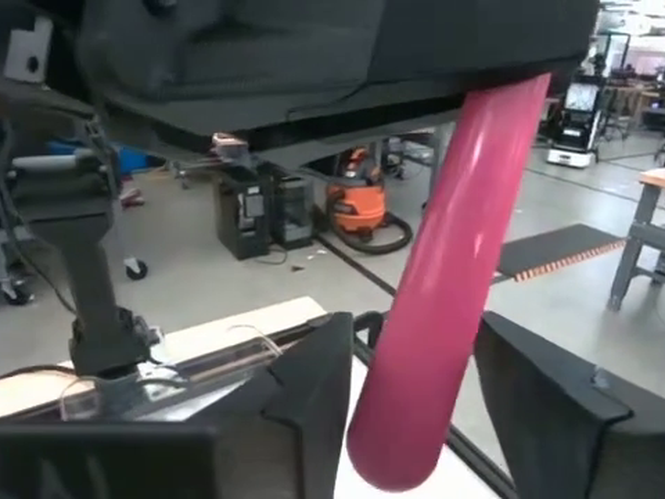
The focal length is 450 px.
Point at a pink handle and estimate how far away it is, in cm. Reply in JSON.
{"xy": [399, 427], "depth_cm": 8.7}
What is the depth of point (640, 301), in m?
2.847
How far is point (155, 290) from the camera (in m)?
2.579
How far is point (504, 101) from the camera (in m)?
0.083
